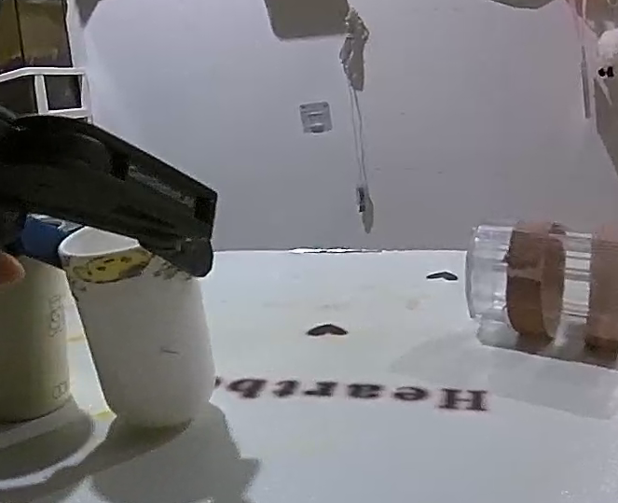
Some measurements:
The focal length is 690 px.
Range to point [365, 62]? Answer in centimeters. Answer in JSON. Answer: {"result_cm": 126.7}
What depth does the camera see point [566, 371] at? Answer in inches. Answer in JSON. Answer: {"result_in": 15.6}
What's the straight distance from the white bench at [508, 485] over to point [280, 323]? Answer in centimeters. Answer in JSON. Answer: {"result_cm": 25.8}
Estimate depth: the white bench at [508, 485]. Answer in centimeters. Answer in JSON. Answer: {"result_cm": 27.4}
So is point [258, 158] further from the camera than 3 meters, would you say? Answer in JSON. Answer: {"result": false}
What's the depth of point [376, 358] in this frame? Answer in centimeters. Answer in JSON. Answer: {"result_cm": 42.5}
